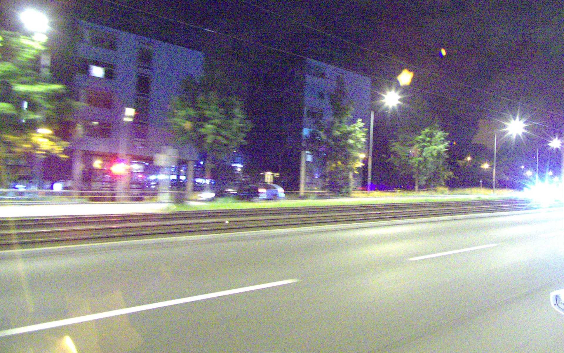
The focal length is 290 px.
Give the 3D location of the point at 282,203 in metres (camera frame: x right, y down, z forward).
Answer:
(-0.10, 1.35, 16.14)

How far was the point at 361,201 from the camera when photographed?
18.9 meters

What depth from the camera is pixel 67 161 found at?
38.2m

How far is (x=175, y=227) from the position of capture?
8.76 metres

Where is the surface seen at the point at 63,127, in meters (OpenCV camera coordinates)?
(-33.91, -7.48, 44.43)

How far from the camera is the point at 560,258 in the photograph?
5.71 metres

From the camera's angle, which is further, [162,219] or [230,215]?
[230,215]

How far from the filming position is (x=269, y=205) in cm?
1528

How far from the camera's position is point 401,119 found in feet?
140

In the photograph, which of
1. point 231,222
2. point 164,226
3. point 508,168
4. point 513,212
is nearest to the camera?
point 164,226

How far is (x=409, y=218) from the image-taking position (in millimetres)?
10520

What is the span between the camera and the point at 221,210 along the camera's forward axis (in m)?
13.3

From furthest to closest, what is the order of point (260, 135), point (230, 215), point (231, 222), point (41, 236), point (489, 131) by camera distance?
1. point (489, 131)
2. point (260, 135)
3. point (230, 215)
4. point (231, 222)
5. point (41, 236)

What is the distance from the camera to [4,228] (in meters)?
8.14

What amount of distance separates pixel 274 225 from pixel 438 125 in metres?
39.9

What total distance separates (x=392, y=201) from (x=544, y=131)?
2230cm

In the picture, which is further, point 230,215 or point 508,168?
point 508,168

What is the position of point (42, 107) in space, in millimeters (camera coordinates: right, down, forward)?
(-19441, -5509, 23299)

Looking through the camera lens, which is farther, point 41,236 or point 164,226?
point 164,226

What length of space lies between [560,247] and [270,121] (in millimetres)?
53316

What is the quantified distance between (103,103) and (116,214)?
35.6 meters

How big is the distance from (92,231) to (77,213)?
4997mm

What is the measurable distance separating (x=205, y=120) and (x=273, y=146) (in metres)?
27.6
